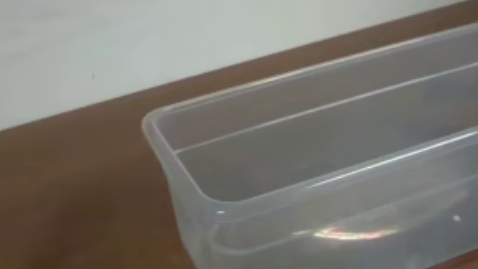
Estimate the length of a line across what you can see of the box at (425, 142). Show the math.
Real size ~ 15.5 cm
Endpoints: (392, 46), (463, 250)
Size in pixels = sqrt((463 - 392)**2 + (250 - 46)**2) = 216 px
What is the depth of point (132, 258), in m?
0.39
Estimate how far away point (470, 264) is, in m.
0.34
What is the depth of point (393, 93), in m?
0.41
